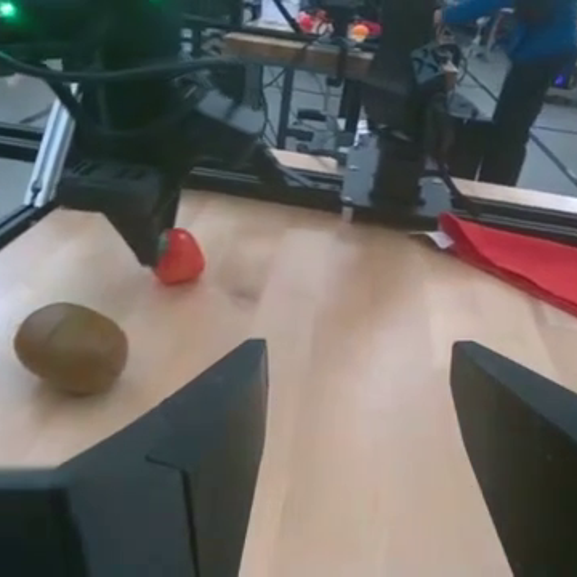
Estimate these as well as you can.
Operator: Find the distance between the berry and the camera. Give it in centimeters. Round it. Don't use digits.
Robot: forty-three centimetres
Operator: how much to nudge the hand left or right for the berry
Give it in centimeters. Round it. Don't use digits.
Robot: left: eleven centimetres
